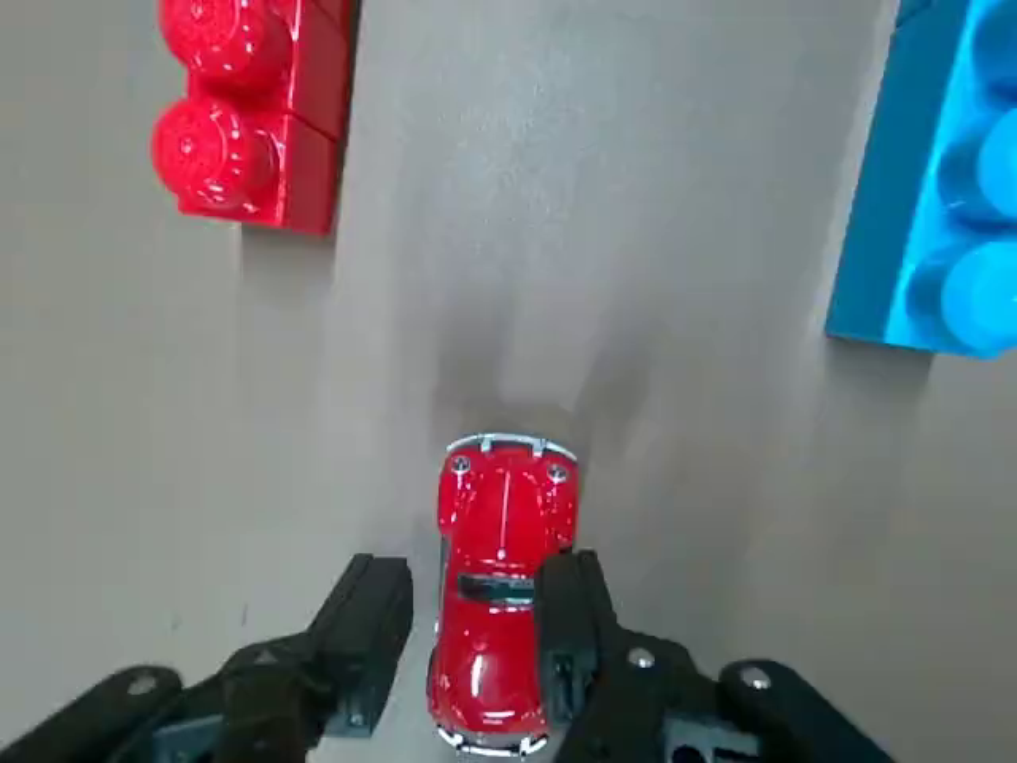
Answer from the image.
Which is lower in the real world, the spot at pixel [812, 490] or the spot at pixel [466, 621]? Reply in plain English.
The spot at pixel [812, 490] is lower.
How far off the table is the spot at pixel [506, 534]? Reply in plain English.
Its height is 4.0 cm.
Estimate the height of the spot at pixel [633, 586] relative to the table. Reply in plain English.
It's 0.0 cm up.
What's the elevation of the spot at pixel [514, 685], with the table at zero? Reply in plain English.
It's 4.4 cm up.
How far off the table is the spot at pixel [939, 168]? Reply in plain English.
Its height is 3.9 cm.
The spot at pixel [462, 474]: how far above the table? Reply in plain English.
It's 3.0 cm up.
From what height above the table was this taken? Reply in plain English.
It's 20.8 cm up.
